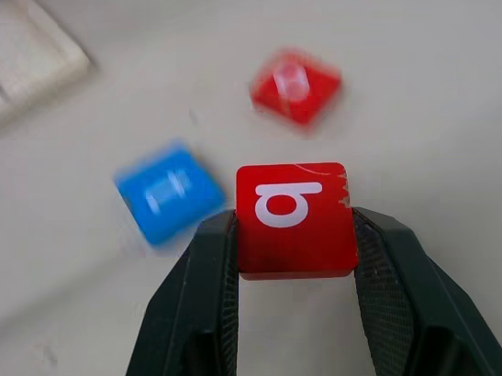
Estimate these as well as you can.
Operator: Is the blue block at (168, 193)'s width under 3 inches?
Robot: yep
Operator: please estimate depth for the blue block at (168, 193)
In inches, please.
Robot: 5.2 inches
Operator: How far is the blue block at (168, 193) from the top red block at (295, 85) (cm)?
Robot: 6.8 centimetres
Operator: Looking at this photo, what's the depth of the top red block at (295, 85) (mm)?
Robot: 152 millimetres
